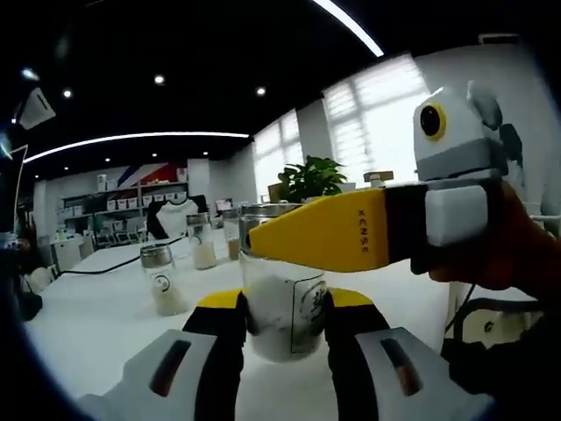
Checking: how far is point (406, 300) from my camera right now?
approximately 0.5 ft
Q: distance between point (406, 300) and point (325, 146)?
approximately 9.4 ft
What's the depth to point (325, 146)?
approximately 9.1 ft
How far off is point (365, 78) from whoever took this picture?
approximately 6.7 ft
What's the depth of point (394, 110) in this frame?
approximately 6.1 ft
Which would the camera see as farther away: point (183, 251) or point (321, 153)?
point (321, 153)
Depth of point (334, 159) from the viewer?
approximately 8.8 ft
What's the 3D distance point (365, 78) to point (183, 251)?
approximately 9.7 ft
